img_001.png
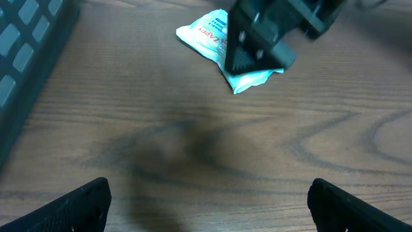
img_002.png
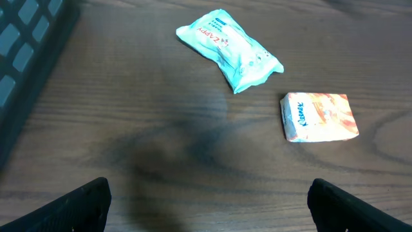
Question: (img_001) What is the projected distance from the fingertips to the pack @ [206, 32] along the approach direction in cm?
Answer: 20.5 cm

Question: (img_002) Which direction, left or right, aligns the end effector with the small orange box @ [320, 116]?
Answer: Right

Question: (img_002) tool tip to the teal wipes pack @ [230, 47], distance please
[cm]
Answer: 19.0 cm

